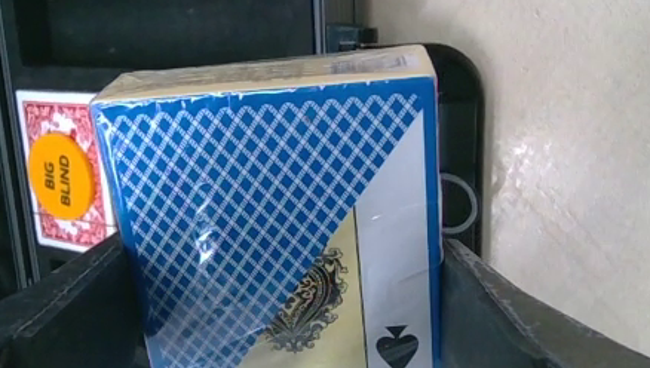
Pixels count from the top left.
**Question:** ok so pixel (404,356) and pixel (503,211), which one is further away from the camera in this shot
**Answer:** Of pixel (404,356) and pixel (503,211), the one farther from the camera is pixel (503,211).

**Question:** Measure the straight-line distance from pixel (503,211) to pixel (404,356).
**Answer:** distance from pixel (503,211) to pixel (404,356) is roughly 18.1 cm

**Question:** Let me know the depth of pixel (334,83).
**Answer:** The photo places pixel (334,83) at a depth of 11.3 cm.

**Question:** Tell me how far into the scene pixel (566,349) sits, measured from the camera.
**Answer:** In this image, the depth of pixel (566,349) is roughly 8.4 cm.

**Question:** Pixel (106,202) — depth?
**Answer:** The photo places pixel (106,202) at a depth of 34.2 cm.

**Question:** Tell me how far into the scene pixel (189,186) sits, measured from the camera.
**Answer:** Pixel (189,186) lies at roughly 12.2 cm from the camera.

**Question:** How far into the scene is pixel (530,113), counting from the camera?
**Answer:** By my estimate, pixel (530,113) is 28.5 cm from the camera.

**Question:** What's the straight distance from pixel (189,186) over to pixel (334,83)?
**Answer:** In the real scene, pixel (189,186) and pixel (334,83) are separated by 3.4 cm, point to point.

